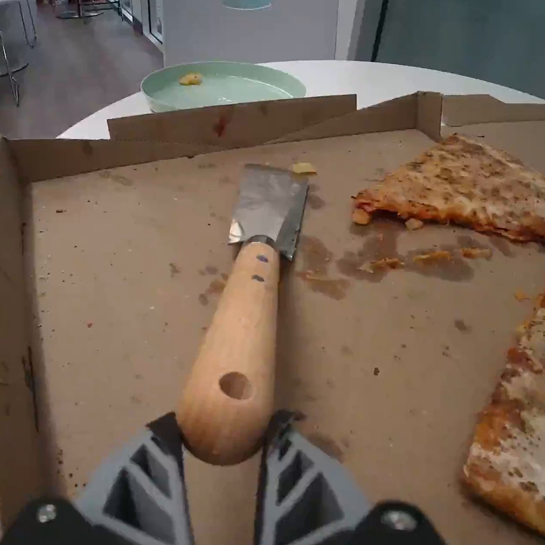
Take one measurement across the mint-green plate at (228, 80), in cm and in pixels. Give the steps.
True span ≈ 17.9 cm
Edges: (142, 90), (290, 75)
Apparent span = √((290 - 142)² + (90 - 75)²) = 149 px
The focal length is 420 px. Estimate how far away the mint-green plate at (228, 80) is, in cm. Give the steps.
Distance = focal length × true span / apparent span = 420 × 17.9 / 149 = 50.5 cm
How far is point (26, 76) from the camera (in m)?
2.90
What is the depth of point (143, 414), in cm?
19.1
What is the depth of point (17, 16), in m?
4.07
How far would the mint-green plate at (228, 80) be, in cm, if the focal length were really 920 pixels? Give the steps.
Distance = focal length × true span / apparent span = 920 × 17.9 / 149 = 110.5 cm
